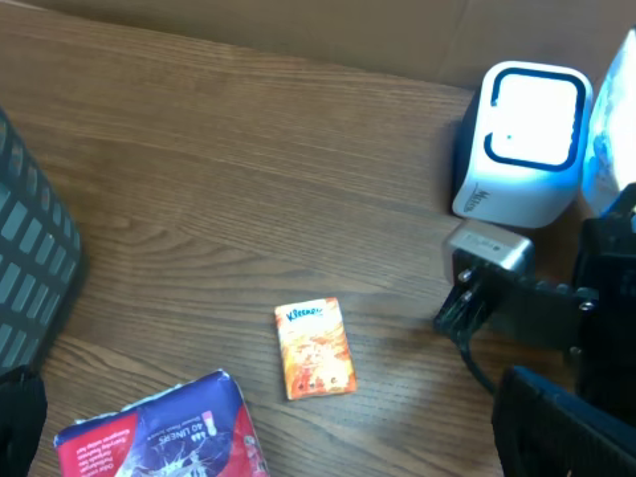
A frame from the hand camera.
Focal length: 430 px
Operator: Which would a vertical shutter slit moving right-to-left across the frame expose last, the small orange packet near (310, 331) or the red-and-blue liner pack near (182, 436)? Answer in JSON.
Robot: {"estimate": "the red-and-blue liner pack"}
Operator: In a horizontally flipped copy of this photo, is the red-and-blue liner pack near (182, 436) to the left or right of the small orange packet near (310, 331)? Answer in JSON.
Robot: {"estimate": "right"}
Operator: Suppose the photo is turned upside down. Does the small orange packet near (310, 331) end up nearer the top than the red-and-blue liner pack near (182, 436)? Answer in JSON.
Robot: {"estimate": "no"}
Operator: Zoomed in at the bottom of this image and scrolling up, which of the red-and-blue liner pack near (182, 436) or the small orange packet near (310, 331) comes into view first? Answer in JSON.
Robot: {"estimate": "the red-and-blue liner pack"}
